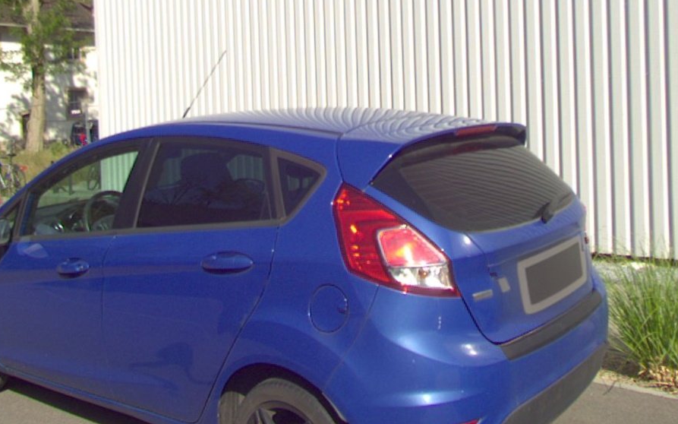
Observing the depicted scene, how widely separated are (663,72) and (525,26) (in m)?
1.27

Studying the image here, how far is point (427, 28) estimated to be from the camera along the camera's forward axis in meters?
7.43

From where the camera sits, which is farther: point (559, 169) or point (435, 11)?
point (435, 11)

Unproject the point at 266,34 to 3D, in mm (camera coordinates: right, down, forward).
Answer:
(-862, -2048, 8822)

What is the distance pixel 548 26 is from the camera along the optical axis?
261 inches

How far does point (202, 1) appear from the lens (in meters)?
9.44

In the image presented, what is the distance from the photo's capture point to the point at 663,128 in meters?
6.12

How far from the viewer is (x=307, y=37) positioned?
839 centimetres

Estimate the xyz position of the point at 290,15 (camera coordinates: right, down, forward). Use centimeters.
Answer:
(-56, -219, 853)

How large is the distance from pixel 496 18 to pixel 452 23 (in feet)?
1.50

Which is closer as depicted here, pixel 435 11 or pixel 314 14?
pixel 435 11

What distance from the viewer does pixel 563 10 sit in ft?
21.4

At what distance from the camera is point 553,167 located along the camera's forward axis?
114 inches

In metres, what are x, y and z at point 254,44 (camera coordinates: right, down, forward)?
(-1.02, -1.96, 8.91)

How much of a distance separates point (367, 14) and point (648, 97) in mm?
2949

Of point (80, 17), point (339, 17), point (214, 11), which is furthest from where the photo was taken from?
point (80, 17)

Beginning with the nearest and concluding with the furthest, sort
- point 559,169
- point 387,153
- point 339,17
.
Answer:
point 387,153, point 559,169, point 339,17

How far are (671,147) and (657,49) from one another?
30.2 inches

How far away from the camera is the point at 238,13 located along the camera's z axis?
9.04m

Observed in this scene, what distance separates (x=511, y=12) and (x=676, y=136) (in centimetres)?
176

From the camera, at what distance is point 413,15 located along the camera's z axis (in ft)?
24.7

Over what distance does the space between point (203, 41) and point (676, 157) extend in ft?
19.0

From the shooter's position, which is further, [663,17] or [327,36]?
[327,36]
